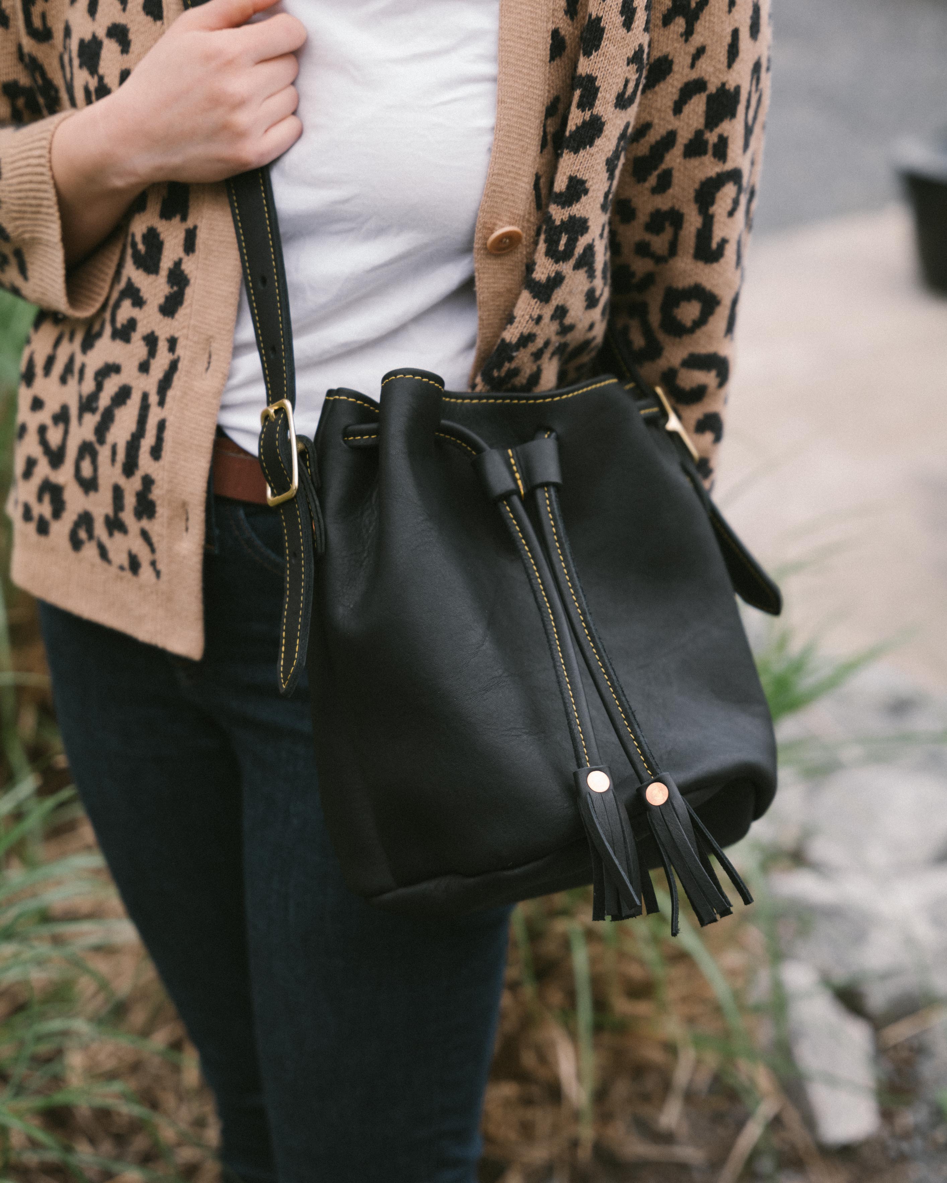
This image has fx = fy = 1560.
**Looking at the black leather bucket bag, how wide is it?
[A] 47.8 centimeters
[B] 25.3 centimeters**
[B] 25.3 centimeters

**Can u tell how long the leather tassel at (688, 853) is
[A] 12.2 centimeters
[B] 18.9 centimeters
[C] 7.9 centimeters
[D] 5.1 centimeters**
[C] 7.9 centimeters

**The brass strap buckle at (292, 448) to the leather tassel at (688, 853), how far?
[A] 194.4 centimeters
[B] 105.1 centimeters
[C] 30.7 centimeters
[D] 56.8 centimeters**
[C] 30.7 centimeters

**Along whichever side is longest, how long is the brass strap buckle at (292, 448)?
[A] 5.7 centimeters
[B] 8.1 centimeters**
[A] 5.7 centimeters

